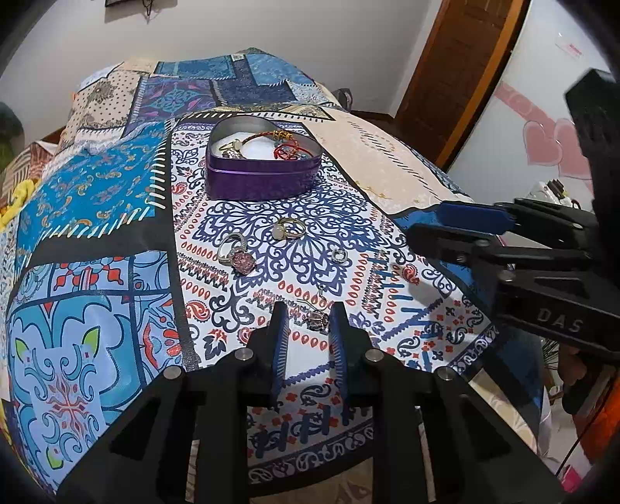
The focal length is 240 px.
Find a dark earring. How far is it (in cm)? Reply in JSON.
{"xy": [316, 316], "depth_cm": 12.4}
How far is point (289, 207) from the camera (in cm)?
17.7
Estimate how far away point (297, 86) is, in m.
0.54
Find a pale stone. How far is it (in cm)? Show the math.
Location: (288, 229)
Endpoints: (271, 230), (306, 227)
Span in pixels = sqrt((306 - 271)^2 + (230 - 227)^2) = 35 px
Real span: about 2.4 cm
Distance from the camera = focal length * real span / span in pixels = 240 * 2.4 / 35 = 16.5 cm
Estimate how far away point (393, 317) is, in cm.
12.7
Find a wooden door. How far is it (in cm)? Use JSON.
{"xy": [457, 69], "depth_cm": 112.0}
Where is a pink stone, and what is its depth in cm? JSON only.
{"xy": [237, 254], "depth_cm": 13.9}
